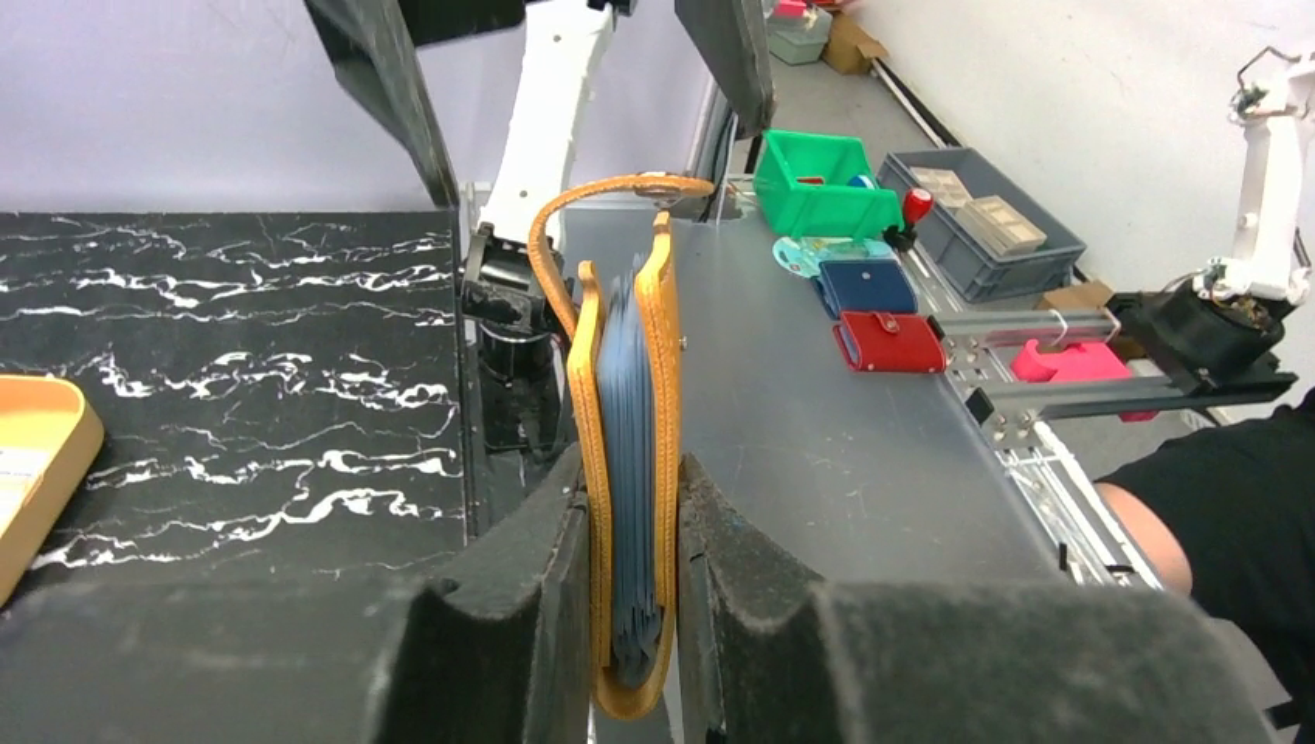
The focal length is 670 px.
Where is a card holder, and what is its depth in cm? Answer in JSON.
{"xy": [887, 341], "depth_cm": 73.0}
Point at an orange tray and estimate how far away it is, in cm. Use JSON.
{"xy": [51, 433], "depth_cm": 50.4}
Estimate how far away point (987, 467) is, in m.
0.662
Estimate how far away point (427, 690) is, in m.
0.036
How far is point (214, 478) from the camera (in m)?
0.511
